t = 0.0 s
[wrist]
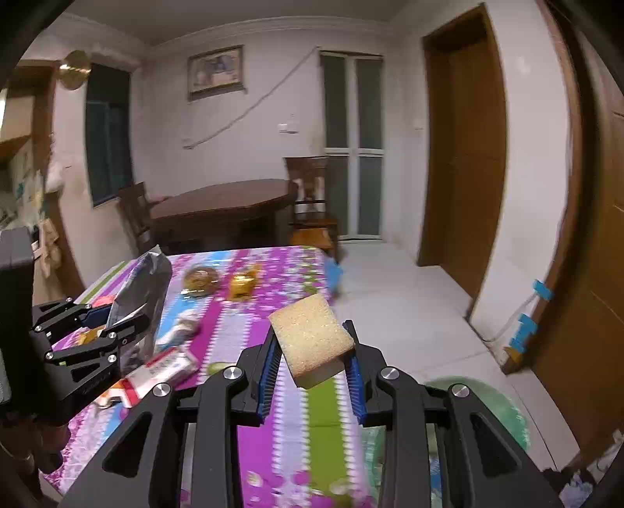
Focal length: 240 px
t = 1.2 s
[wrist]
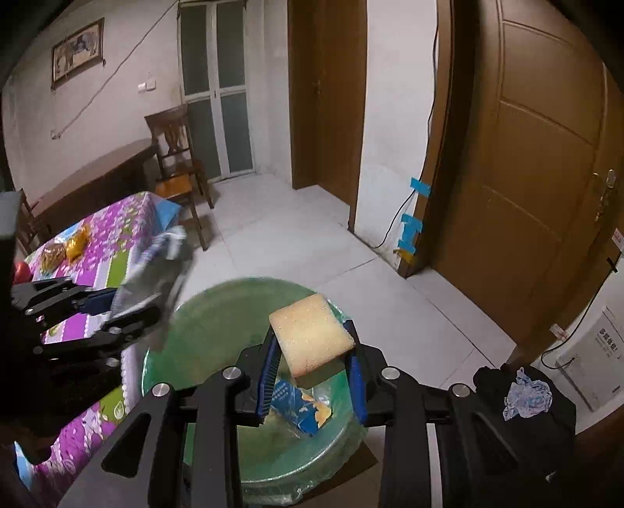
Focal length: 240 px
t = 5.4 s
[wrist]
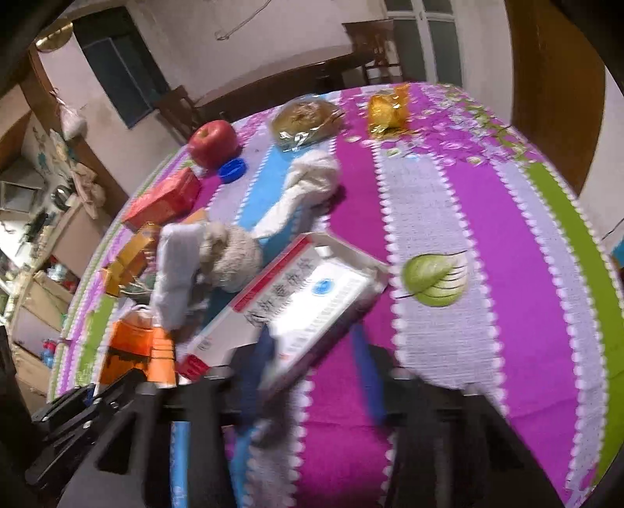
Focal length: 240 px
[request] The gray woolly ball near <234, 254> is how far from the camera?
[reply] About 0.14 m
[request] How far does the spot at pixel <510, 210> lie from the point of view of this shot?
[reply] About 0.13 m
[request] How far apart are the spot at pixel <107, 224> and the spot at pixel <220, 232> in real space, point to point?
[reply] About 1.84 m
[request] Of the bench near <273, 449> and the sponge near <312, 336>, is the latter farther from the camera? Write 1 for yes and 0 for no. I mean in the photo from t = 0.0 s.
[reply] 0
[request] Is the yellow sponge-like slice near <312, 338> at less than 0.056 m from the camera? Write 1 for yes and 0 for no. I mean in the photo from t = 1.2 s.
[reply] 0
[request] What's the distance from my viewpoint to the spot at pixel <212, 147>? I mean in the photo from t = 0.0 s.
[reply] About 2.12 m
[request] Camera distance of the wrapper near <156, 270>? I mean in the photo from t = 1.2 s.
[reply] About 0.15 m
